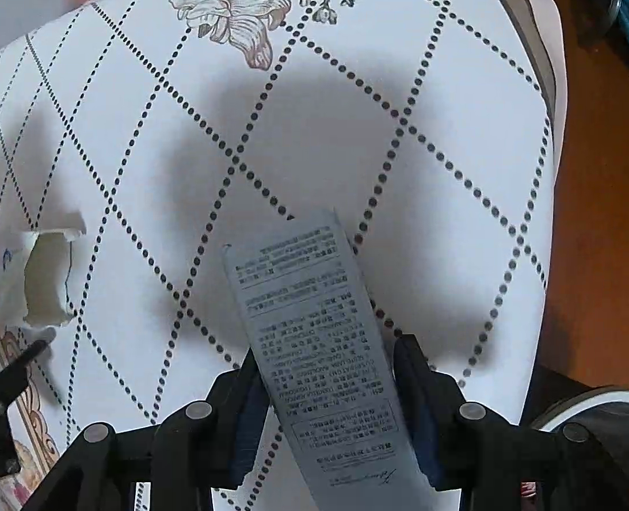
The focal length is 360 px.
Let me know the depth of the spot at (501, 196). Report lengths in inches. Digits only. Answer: 4.8
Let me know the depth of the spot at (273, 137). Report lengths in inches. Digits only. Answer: 5.4
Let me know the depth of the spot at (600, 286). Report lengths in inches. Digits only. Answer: 19.0
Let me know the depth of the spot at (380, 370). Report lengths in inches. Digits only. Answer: 3.6
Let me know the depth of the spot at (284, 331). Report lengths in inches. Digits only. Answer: 3.8
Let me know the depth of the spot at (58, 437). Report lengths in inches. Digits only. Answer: 6.5
